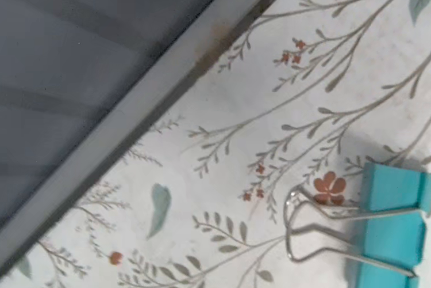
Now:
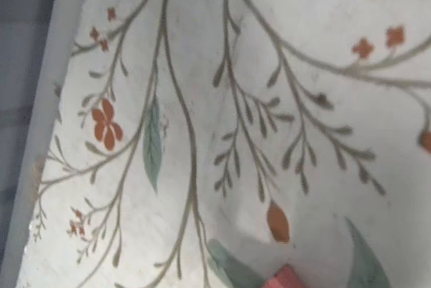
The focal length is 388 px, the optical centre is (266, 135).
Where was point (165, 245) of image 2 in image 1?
[405, 69]
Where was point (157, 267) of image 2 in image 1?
[386, 89]
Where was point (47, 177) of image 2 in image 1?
[273, 11]
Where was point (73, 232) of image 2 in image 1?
[283, 61]
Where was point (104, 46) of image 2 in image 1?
out of view
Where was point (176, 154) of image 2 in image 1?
out of view
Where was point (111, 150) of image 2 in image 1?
out of view
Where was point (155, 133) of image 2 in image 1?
out of view
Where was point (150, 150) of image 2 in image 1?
out of view
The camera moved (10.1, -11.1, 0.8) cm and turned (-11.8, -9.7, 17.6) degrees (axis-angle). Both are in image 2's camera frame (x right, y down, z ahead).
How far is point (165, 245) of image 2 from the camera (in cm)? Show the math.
Same point in image 1: (405, 69)
Lens distortion: small, but non-square pixels can throw off triangulation
Depth ≈ 13.1 cm
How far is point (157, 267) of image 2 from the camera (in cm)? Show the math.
Same point in image 1: (386, 89)
Lens distortion: small, but non-square pixels can throw off triangulation
Depth ≈ 13.6 cm
